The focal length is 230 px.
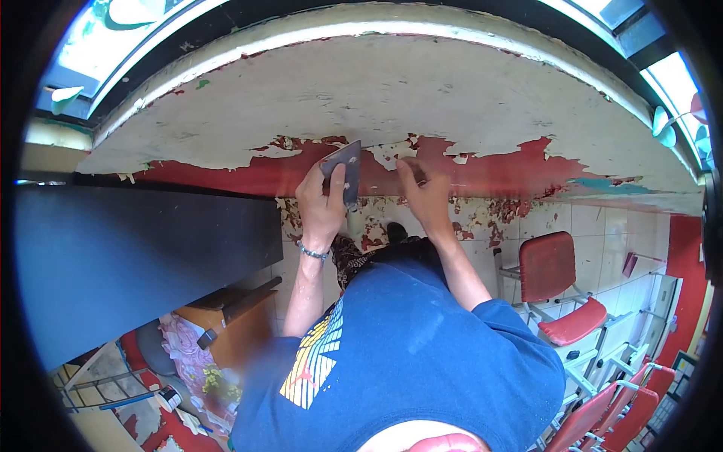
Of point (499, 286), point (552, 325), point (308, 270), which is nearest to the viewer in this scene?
point (308, 270)

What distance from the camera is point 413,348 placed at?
22.2cm

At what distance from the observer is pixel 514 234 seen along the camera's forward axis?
56.46 inches

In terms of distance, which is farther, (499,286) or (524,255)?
(499,286)

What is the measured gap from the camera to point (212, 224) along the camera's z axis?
0.84m

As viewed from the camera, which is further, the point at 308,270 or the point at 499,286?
the point at 499,286

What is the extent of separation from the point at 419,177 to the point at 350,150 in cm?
14.0

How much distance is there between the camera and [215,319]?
807mm

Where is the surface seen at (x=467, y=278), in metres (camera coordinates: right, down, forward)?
(0.181, 0.095, 0.388)

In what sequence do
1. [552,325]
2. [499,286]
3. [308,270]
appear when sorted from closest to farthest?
[308,270] < [552,325] < [499,286]

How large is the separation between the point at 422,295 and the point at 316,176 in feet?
0.72

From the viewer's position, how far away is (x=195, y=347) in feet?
2.48

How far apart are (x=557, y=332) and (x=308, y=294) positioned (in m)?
1.16

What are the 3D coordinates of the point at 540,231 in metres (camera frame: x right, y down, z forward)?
(1.318, 0.041, 1.415)

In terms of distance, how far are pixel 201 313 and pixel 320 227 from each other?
3.053ft

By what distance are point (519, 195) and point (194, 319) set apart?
2.16m

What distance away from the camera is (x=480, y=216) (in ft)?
4.78

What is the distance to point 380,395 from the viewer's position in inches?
6.88

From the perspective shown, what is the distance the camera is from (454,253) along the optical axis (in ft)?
1.23

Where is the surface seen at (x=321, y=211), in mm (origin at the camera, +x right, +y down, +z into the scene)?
(-66, -21, 316)

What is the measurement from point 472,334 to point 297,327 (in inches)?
12.04

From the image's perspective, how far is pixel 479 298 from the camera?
15.17 inches

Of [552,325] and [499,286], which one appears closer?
[552,325]
